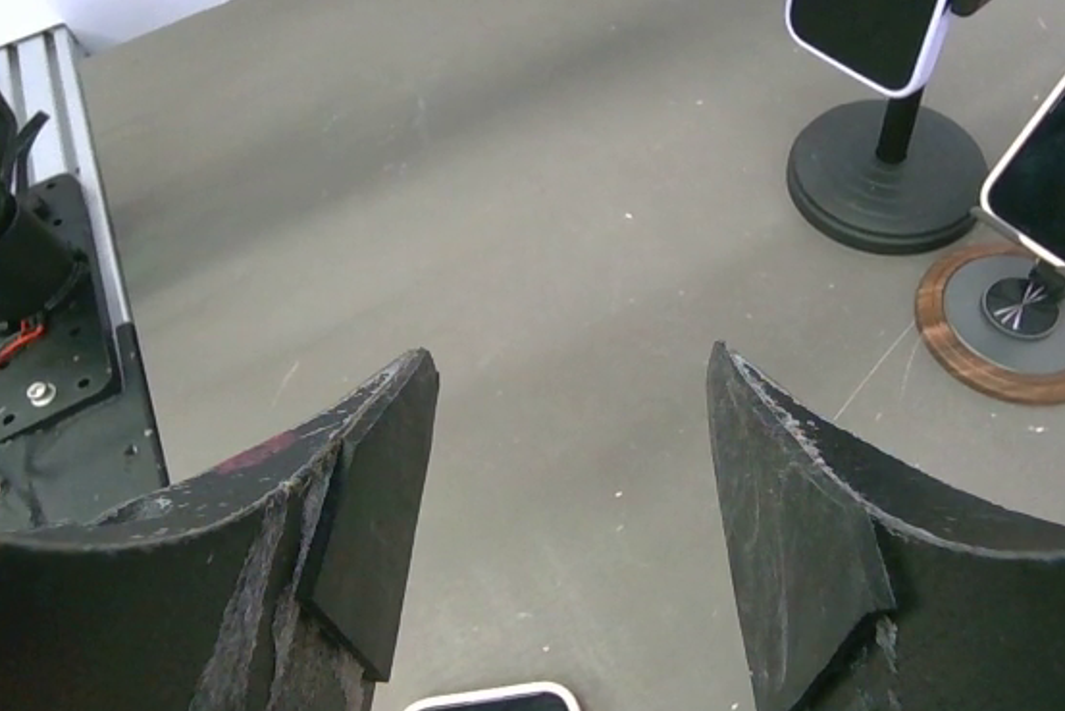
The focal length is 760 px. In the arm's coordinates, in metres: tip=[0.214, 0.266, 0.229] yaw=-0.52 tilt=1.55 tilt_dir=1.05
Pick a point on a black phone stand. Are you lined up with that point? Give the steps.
Black phone stand: at (884, 172)
Spot straight below the gripper: (626, 632)
Offset right in the picture ≈ 0.156 m
Offset up in the picture ≈ 0.231 m
Picture right, in the arm's axes = (cos(yaw), sin(yaw)) = (cos(-0.52), sin(-0.52)) = (0.868, -0.497)
Picture up, in the arm's axes = (-sin(yaw), cos(yaw)) = (0.497, 0.868)
Move = offset right * picture right + offset up * picture up = 0.156 * (0.868, -0.497) + 0.231 * (0.497, 0.868) = (0.250, 0.123) m
Target = tip + move = (0.214, 0.266) + (0.250, 0.123) = (0.464, 0.389) m
Distance to move = sqrt(0.250^2 + 0.123^2) = 0.279 m
Lined up (within 0.02 m)? 0.279 >= 0.02, so no
